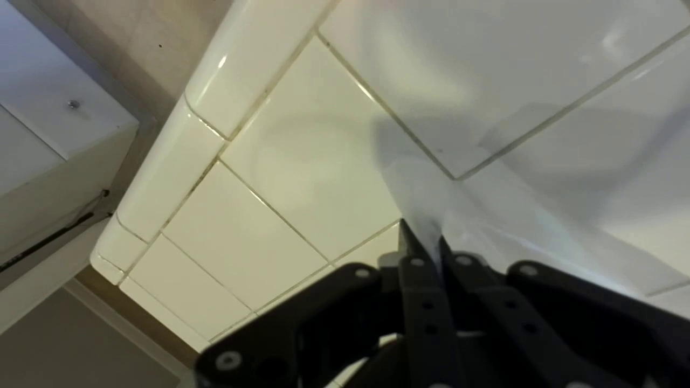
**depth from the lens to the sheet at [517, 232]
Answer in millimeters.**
approximately 215 millimeters

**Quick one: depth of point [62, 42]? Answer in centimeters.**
approximately 145.3 centimeters

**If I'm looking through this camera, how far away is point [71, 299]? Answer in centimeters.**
approximately 283.0 centimeters

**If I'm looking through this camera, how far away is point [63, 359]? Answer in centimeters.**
approximately 263.8 centimeters

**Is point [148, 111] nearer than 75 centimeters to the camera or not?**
no

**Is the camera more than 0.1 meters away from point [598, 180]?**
yes

